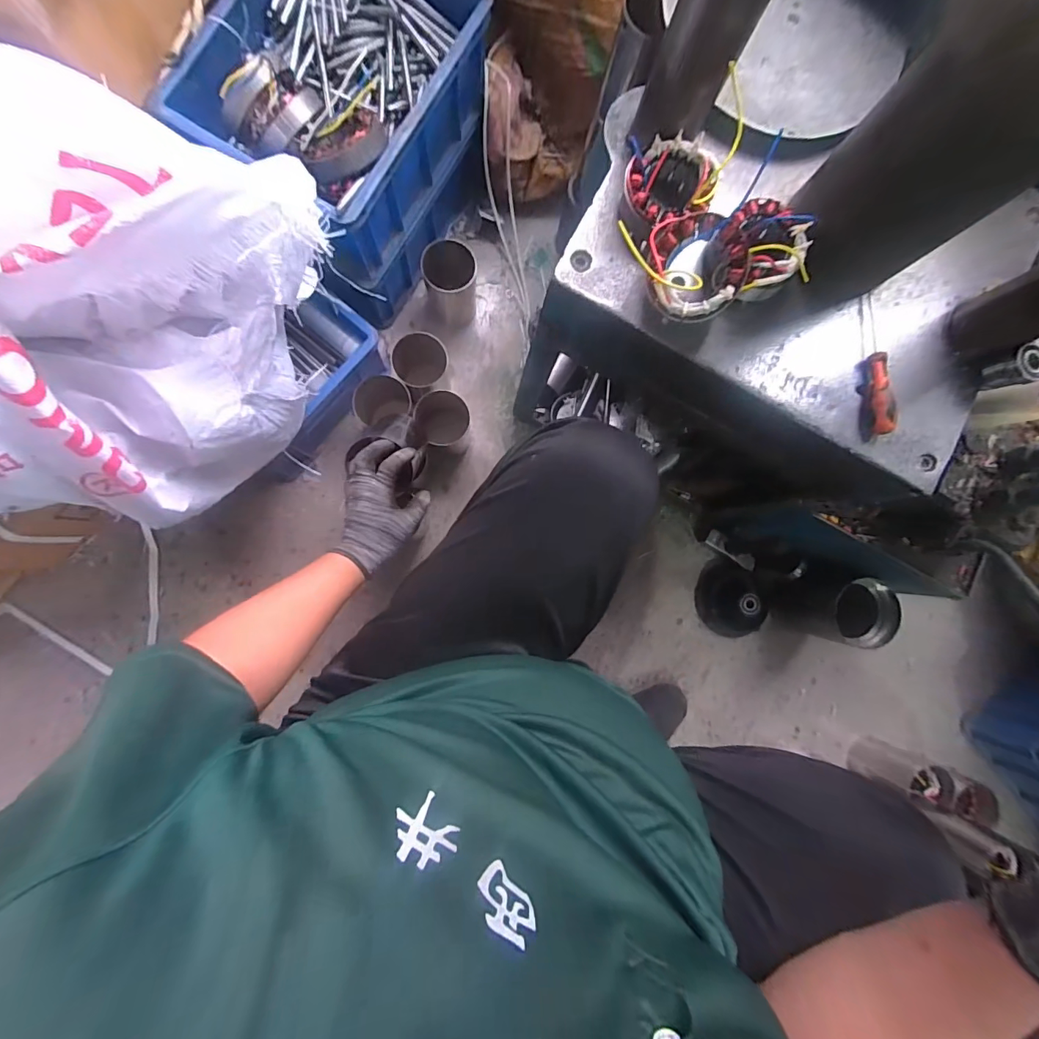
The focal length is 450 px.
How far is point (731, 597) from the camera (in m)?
0.84
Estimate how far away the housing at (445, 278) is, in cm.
82.5
